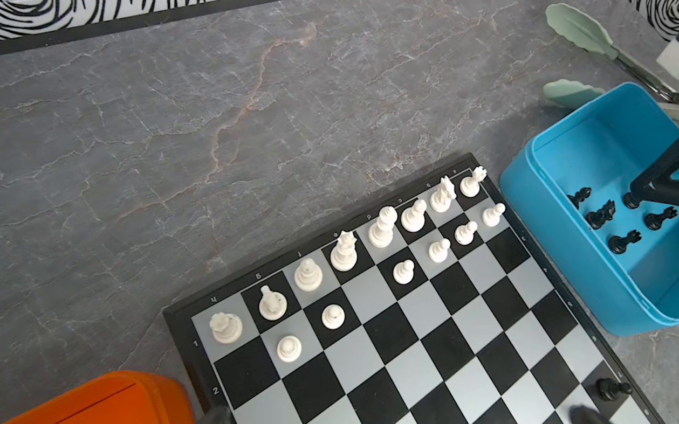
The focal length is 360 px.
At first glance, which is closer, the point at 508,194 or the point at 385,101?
the point at 508,194

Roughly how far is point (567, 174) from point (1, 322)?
47.3 centimetres

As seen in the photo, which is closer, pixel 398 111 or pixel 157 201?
pixel 157 201

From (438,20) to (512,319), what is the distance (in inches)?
13.46

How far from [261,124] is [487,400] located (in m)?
0.288

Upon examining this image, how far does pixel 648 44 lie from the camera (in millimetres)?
458

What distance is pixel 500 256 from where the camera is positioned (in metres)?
0.292

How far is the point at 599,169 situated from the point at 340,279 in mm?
309

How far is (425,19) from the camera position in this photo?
1.411 feet

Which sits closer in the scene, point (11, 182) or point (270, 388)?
point (270, 388)

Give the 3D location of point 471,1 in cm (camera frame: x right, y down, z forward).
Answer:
(17.3, -25.7, 45.2)

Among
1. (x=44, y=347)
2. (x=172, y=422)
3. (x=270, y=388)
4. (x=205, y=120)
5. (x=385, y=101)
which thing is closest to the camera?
(x=172, y=422)

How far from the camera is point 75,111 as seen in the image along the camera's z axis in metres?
0.344

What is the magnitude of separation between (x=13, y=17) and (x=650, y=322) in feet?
1.968

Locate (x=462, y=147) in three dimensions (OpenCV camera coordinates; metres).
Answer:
(0.128, -0.062, 0.357)

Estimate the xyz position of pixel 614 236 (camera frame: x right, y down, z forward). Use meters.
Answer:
(0.277, 0.023, 0.321)

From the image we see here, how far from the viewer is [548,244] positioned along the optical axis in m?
0.301

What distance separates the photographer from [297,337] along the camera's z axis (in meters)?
0.261

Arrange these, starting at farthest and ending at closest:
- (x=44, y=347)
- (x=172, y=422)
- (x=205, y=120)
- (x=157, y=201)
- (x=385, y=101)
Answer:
(x=385, y=101) > (x=205, y=120) > (x=157, y=201) > (x=44, y=347) > (x=172, y=422)

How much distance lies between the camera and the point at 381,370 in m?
0.253

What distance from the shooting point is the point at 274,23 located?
40.4 cm

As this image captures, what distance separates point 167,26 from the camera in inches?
15.36

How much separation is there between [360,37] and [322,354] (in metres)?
0.314
